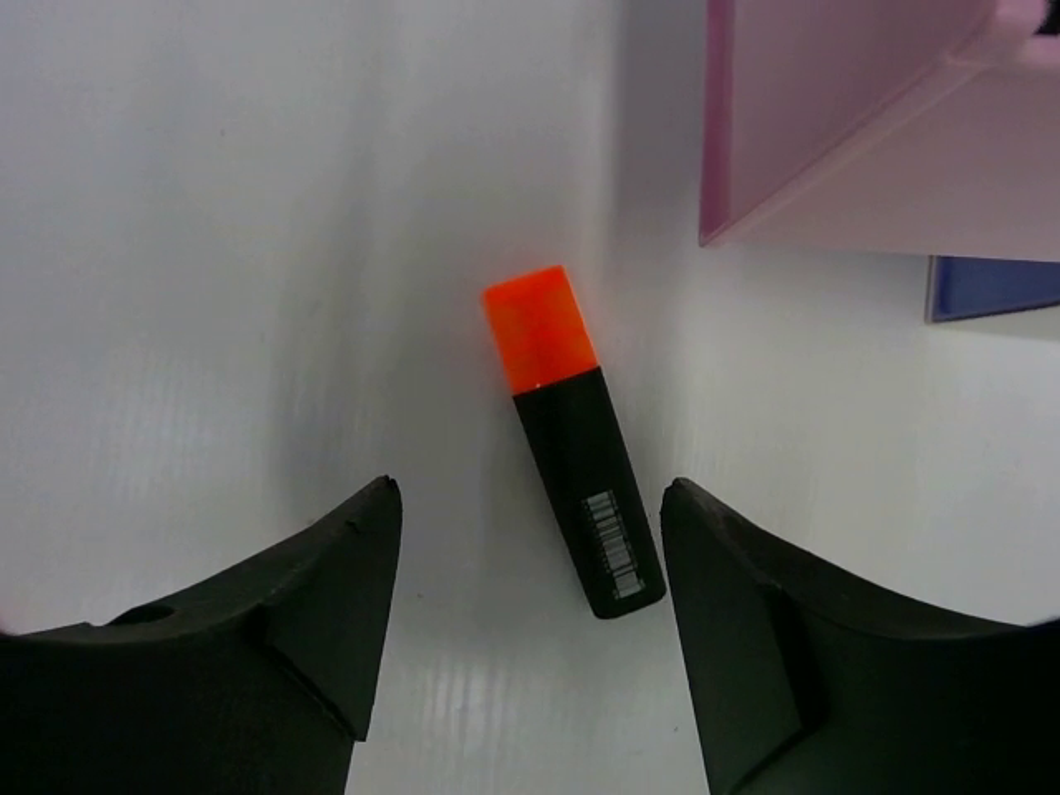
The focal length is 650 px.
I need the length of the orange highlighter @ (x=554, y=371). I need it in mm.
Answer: 104 mm
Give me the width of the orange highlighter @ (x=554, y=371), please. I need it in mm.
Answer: 26 mm
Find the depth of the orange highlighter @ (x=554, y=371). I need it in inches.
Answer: 7.4 in
